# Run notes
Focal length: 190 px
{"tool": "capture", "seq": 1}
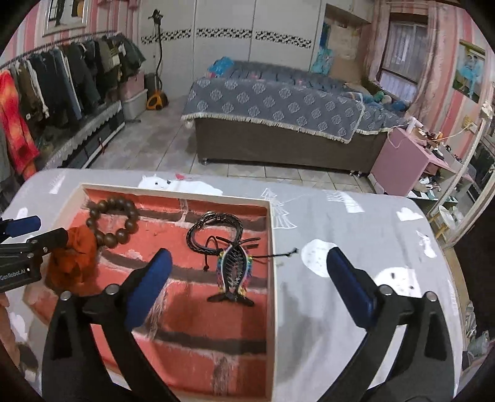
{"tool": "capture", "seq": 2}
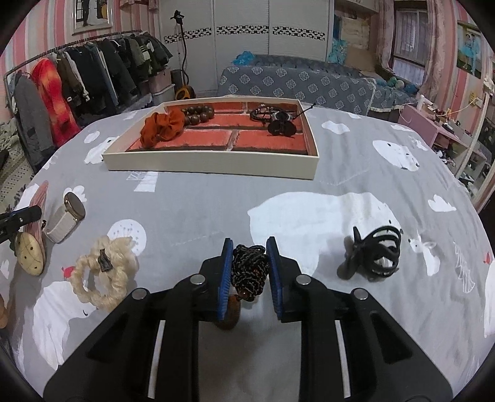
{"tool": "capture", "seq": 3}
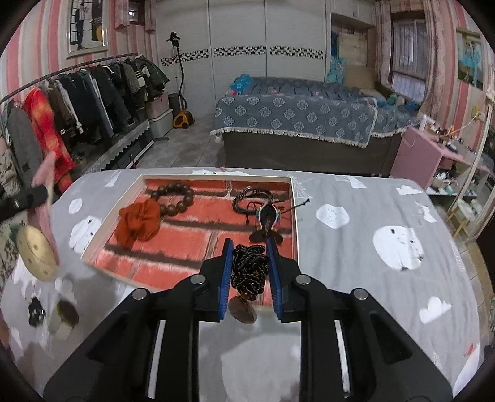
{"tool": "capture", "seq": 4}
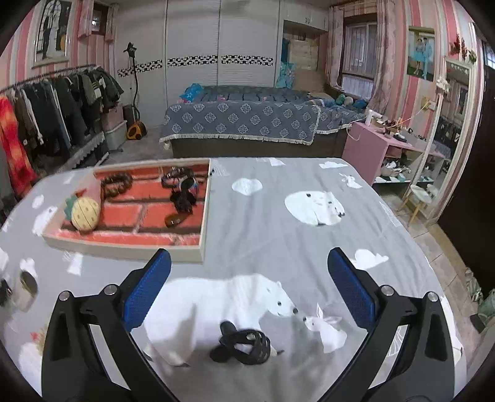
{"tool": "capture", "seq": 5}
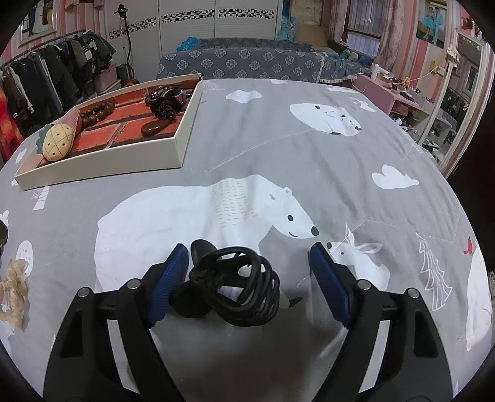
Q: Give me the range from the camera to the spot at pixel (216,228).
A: 0.13 m.
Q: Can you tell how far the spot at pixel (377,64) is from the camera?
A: 1.11 m.
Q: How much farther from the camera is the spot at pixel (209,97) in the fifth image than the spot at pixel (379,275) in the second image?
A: 0.16 m.
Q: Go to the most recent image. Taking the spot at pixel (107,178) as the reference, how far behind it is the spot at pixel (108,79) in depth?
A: 1.65 m.
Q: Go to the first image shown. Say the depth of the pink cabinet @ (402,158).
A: 1.16 m.
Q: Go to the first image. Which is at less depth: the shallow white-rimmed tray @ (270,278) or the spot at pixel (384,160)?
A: The shallow white-rimmed tray @ (270,278).
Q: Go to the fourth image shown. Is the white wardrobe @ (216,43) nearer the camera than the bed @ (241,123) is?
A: No.
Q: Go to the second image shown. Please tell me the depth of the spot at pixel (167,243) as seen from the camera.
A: 0.17 m.
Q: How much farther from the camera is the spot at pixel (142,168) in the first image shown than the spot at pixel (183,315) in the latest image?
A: 1.40 m.
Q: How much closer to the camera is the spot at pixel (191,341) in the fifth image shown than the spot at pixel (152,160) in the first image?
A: 1.50 m.
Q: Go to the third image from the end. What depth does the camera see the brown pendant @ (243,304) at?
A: 0.11 m.
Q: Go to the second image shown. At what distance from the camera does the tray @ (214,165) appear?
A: 0.24 m.
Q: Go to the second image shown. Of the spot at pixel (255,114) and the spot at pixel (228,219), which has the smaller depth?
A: The spot at pixel (228,219).
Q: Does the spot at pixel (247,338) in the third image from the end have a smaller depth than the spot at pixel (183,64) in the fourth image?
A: Yes.
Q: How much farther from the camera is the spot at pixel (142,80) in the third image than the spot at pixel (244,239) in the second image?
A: 1.45 m.
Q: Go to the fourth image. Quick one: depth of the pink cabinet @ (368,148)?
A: 1.40 m.
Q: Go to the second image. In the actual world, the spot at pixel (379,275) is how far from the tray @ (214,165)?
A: 0.22 m.
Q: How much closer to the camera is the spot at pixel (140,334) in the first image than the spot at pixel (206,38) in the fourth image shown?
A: 2.20 m.
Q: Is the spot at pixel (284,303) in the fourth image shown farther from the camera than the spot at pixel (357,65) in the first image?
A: No.
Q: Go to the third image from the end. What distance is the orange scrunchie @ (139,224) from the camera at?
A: 0.27 m.
